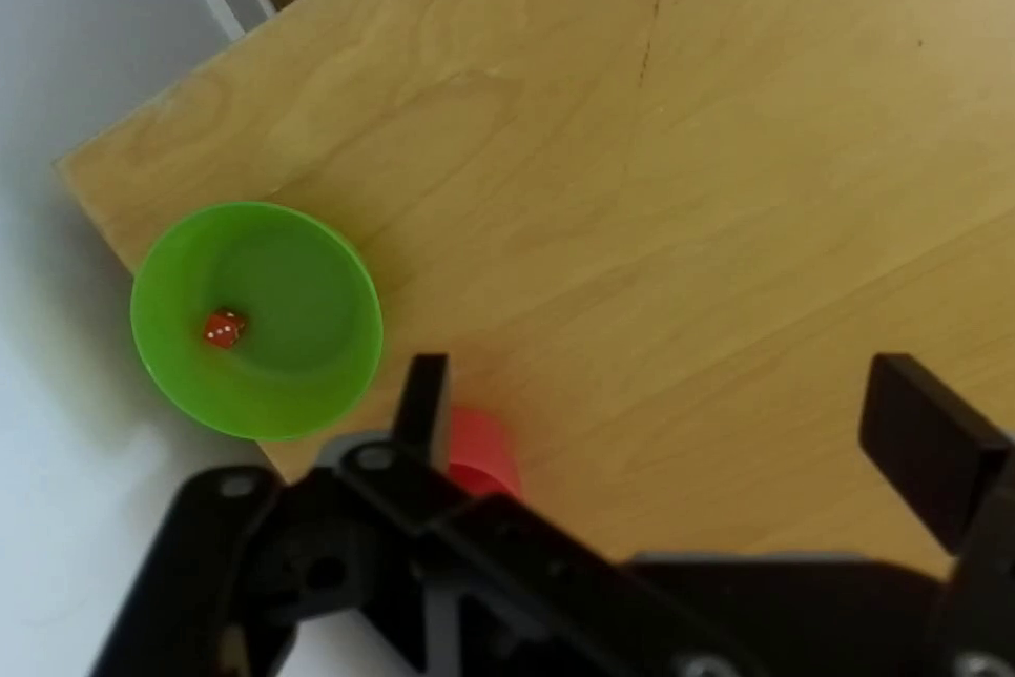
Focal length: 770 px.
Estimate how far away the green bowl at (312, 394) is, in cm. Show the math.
Physical size ≈ 11.8 cm
Edges: (256, 202), (256, 440)
Apparent size = 440 − 202 = 238 px
Distance = focal length × physical size ÷ apparent size = 770 × 11.8 ÷ 238 = 38.2 cm
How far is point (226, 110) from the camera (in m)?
0.381
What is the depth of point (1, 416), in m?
0.363
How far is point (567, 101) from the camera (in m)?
0.379
